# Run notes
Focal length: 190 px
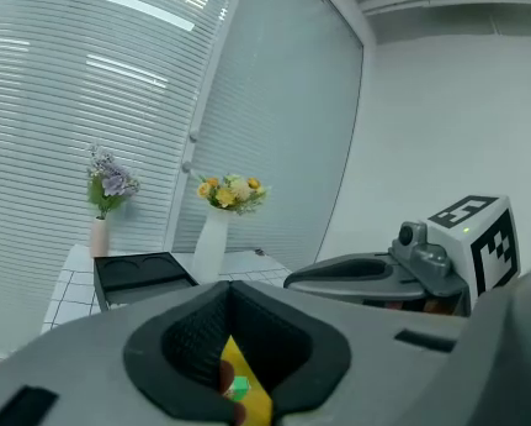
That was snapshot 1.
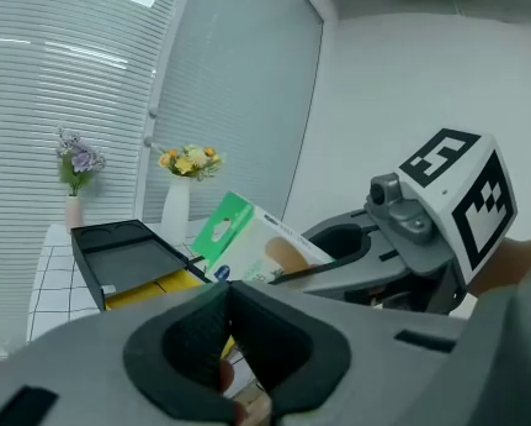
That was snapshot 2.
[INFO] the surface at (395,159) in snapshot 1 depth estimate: 44 inches
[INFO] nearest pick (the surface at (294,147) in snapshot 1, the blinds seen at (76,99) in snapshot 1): the blinds seen at (76,99) in snapshot 1
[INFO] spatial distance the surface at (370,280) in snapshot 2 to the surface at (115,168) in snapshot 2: 29 inches
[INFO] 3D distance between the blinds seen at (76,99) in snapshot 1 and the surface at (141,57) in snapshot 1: 9 inches
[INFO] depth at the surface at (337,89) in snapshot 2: 47 inches
